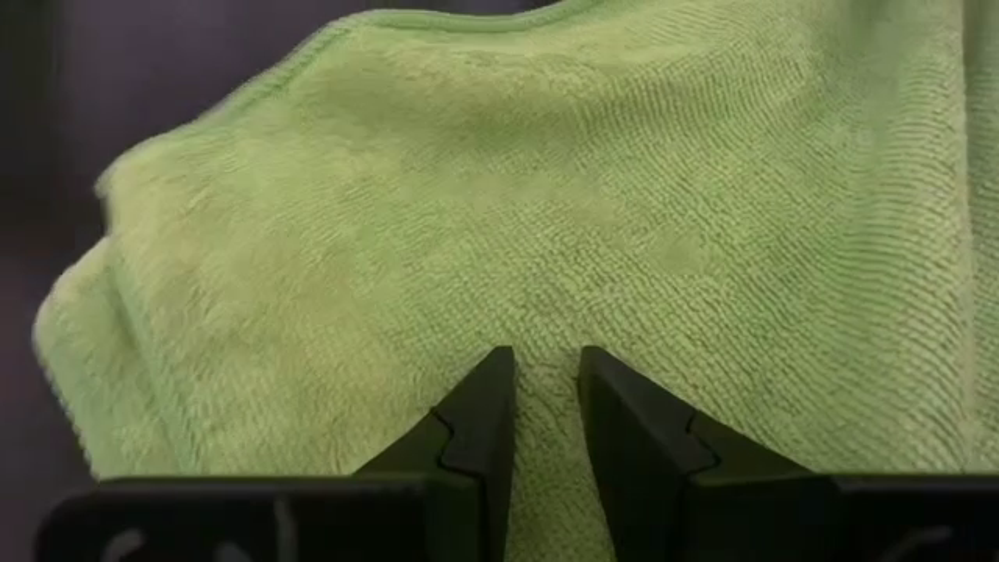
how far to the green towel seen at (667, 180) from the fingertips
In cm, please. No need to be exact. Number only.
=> 7
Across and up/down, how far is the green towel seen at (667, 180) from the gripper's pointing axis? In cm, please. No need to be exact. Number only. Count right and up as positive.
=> (3, 4)
